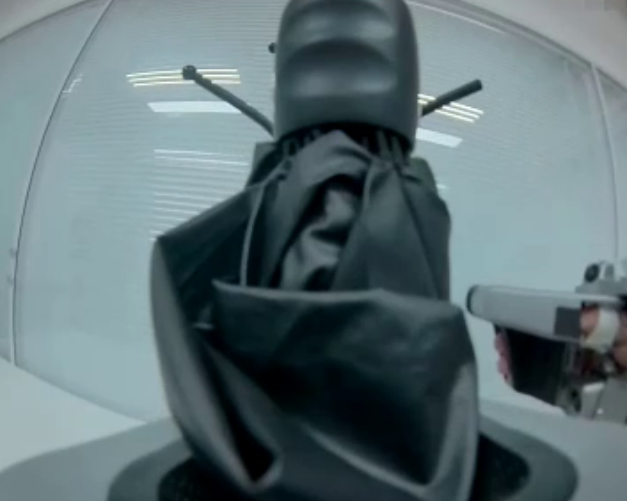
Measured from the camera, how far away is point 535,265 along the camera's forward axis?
84.3cm

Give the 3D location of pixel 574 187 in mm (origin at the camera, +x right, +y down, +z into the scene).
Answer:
(1166, -311, 890)

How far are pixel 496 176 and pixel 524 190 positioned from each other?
0.479ft

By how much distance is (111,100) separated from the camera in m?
0.950

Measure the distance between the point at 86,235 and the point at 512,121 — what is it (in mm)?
1791

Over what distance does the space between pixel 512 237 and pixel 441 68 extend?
0.745 metres

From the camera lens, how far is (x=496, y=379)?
0.805 m

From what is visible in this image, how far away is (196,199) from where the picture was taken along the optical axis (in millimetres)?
886

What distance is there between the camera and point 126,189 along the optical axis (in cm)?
90.4

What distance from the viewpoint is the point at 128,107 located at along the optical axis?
943 mm

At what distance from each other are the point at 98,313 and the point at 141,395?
1.141 feet

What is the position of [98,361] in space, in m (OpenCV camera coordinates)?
(-0.846, 0.415, 0.847)

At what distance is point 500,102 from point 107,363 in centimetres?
190.9

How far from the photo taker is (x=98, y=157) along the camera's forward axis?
923 mm

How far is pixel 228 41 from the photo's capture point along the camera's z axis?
0.961m

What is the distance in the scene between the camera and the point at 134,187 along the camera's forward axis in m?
0.904

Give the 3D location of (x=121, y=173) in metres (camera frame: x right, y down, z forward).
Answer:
(-0.739, -0.305, 0.912)

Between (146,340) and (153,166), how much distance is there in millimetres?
632
